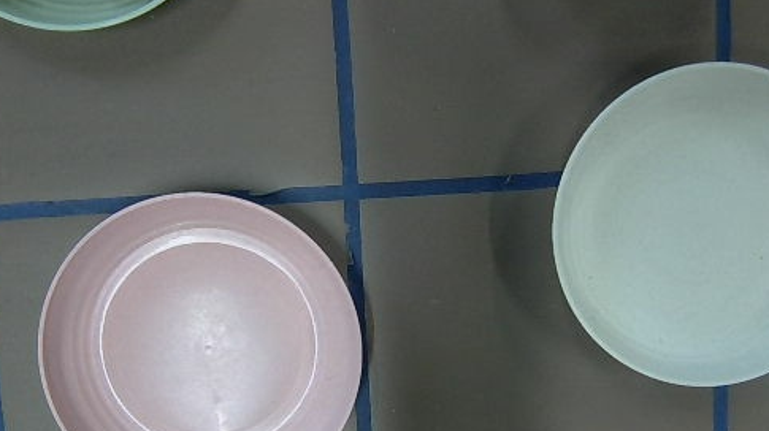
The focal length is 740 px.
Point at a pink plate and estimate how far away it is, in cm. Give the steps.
Pixel: (200, 349)
Opposite edges: (38, 337), (360, 364)
Apparent size = √((360 − 38)² + (364 − 337)²) = 323 px
Real size ≈ 20.6 cm
Depth = focal length × real size ÷ apparent size = 740 × 20.6 ÷ 323 = 47.2 cm
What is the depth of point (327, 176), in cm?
47.8
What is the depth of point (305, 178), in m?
0.478
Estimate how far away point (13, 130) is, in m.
0.468
